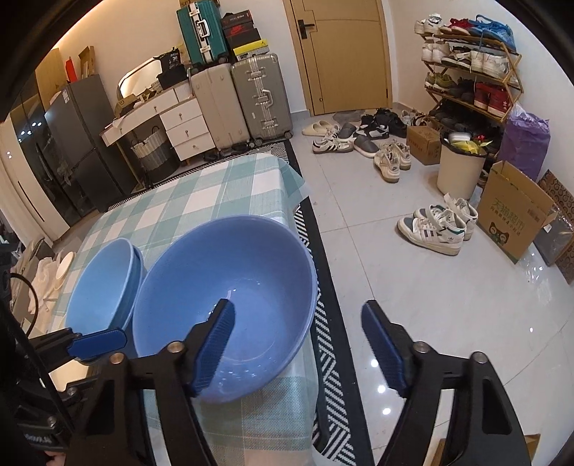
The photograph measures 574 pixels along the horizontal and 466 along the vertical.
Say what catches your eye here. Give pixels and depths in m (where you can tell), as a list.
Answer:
- bin (459, 169): 0.828 m
- cardboard box (513, 212)
- darker bowl (230, 287): 0.252 m
- paler bowl (104, 287)
- striped rug (334, 376): 0.602 m

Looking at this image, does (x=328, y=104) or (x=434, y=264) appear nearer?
(x=434, y=264)

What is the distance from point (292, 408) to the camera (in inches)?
7.06

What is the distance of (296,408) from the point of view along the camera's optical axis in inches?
7.04

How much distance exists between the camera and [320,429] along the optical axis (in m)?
0.490

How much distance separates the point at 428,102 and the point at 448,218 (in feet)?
5.192

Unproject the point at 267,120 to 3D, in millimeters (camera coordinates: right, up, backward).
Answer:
(-255, 1086, -1651)

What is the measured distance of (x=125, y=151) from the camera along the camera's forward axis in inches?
66.20

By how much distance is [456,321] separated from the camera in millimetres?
615

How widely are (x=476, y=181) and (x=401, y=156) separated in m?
0.490

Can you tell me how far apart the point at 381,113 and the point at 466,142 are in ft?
3.599

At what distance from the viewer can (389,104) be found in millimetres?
2110

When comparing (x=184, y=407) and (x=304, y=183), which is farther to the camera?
(x=304, y=183)

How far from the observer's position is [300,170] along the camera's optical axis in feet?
4.570

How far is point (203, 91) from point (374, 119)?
4.839 ft

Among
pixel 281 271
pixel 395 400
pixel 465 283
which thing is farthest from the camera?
pixel 465 283

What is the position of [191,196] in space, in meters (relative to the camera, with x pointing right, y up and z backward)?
(-0.258, 0.123, -0.481)

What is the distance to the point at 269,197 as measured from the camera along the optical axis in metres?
0.405
